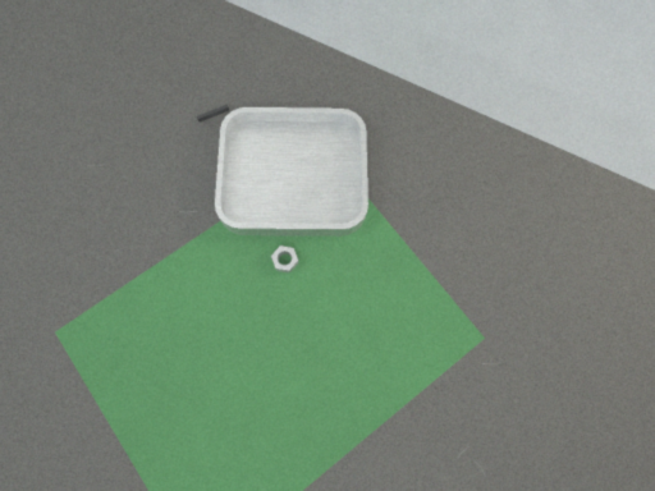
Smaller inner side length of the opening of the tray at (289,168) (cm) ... 13.8
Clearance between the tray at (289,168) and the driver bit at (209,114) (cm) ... 1.8
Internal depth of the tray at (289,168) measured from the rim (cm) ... 2.0
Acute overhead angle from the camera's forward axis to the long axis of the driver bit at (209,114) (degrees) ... 60
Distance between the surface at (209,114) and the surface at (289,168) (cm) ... 12.2
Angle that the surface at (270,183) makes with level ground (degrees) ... 0
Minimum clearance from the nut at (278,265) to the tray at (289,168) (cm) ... 1.6
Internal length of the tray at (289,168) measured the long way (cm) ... 15.7
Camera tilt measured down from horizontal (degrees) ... 74
